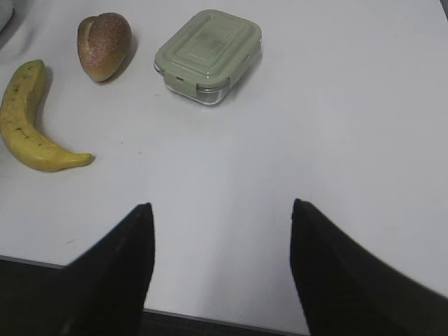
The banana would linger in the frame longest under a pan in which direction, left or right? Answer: Left.
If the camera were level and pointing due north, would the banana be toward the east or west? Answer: West.
